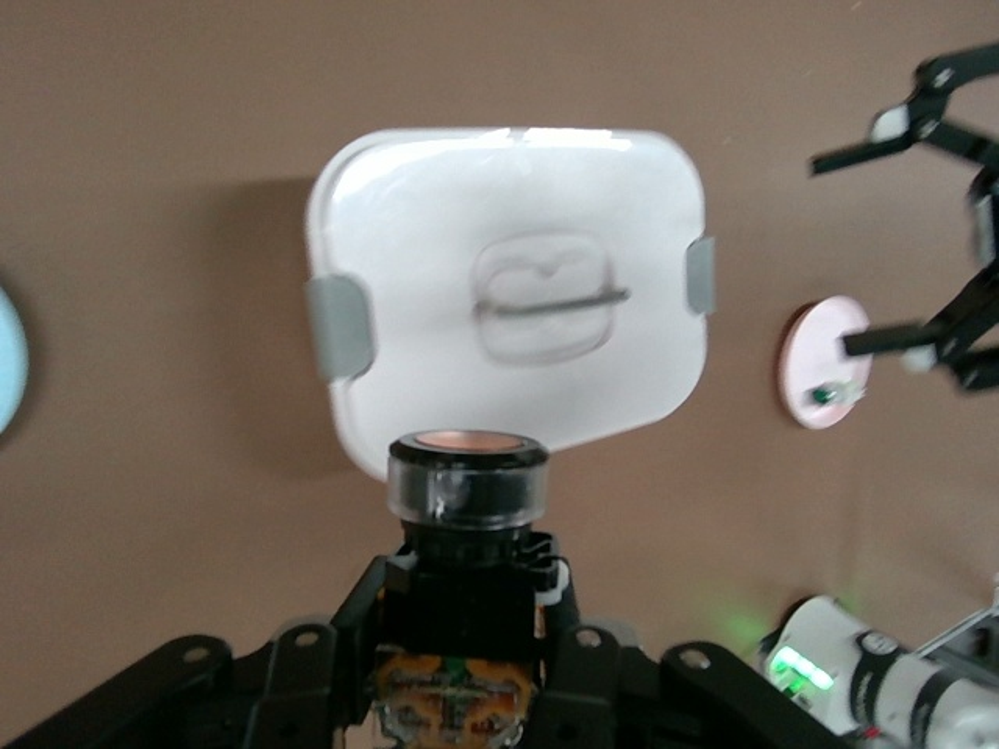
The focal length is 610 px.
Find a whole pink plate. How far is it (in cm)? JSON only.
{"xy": [823, 362], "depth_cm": 84.2}
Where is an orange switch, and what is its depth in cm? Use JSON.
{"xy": [464, 478], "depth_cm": 12.4}
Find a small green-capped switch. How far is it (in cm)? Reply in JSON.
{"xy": [818, 397], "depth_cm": 84.7}
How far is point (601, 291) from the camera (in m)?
0.470
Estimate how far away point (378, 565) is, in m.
0.151
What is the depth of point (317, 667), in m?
0.106
